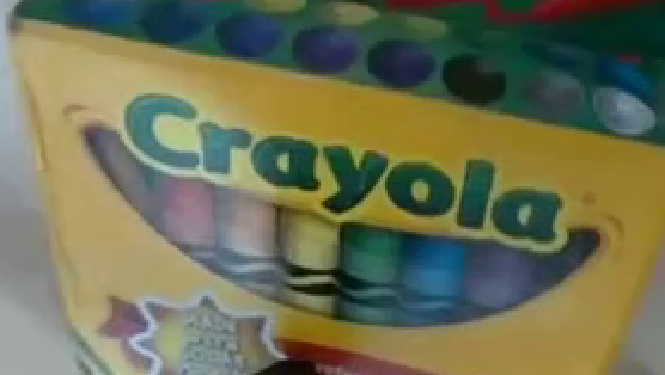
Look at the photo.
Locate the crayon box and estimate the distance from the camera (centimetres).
[364, 232], 9.3 cm
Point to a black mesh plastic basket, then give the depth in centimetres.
I can't tell, because I don't see any black mesh plastic basket.
